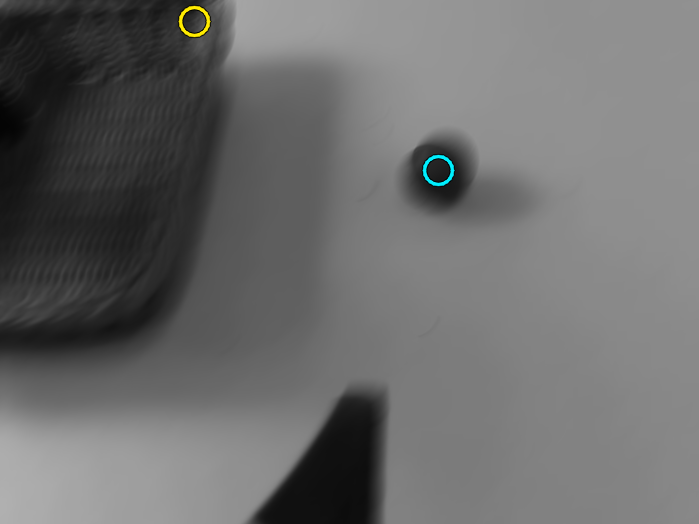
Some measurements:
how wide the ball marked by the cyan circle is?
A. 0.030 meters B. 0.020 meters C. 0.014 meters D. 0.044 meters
D
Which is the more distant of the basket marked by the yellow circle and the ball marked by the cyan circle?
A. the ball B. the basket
B
